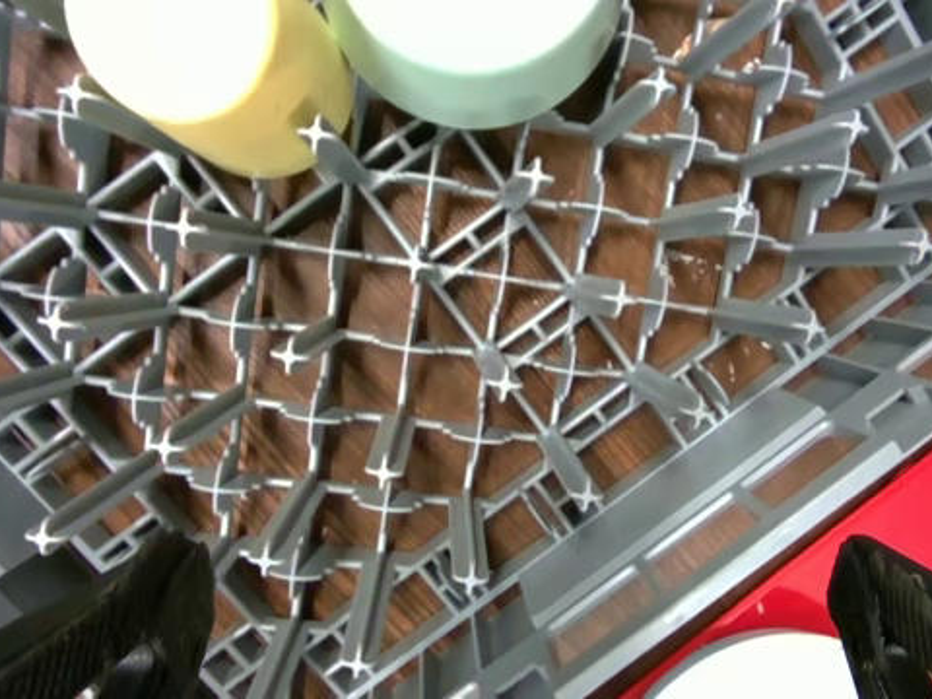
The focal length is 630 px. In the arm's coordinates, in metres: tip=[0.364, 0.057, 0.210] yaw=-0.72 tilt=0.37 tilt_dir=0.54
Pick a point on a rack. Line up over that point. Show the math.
Rack: pixel (480, 369)
Going straight down, the gripper lands at: (466, 373)
Gap right in the picture ~ 0.005 m
Gap up in the picture ~ 0.005 m
Picture right, in the arm's axes = (cos(yaw), sin(yaw)) = (cos(-0.72), sin(-0.72)) = (0.752, -0.659)
Picture up, in the arm's axes = (-sin(yaw), cos(yaw)) = (0.659, 0.752)
Move = gap right * picture right + gap up * picture up = 0.005 * (0.752, -0.659) + 0.005 * (0.659, 0.752) = (0.007, 0.000) m
Goal = tip + move = (0.364, 0.057) + (0.007, 0.000) = (0.371, 0.057) m
Distance to move = sqrt(0.007**2 + 0.000**2) = 0.007 m
Lined up before the move (within 0.02 m)? 0.007 < 0.02, so yes
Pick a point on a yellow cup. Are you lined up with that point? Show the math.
Yellow cup: pixel (191, 70)
Going straight down, the gripper lands at: (466, 373)
Gap right in the picture ~ -0.083 m
Gap up in the picture ~ 0.103 m
Picture right, in the arm's axes = (cos(yaw), sin(yaw)) = (cos(-0.72), sin(-0.72)) = (0.752, -0.659)
Picture up, in the arm's axes = (-sin(yaw), cos(yaw)) = (0.659, 0.752)
Move = gap right * picture right + gap up * picture up = -0.083 * (0.752, -0.659) + 0.103 * (0.659, 0.752) = (0.005, 0.132) m
Goal = tip + move = (0.364, 0.057) + (0.005, 0.132) = (0.369, 0.189) m
Distance to move = sqrt(0.005**2 + 0.132**2) = 0.132 m
Lined up (within 0.02 m)? 0.132 >= 0.02, so no
